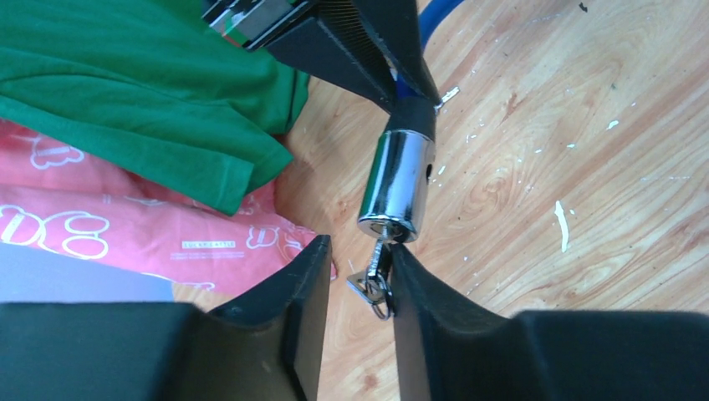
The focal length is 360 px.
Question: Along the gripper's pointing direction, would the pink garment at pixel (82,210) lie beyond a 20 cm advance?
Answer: No.

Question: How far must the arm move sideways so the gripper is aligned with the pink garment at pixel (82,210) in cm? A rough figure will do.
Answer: 21 cm left.

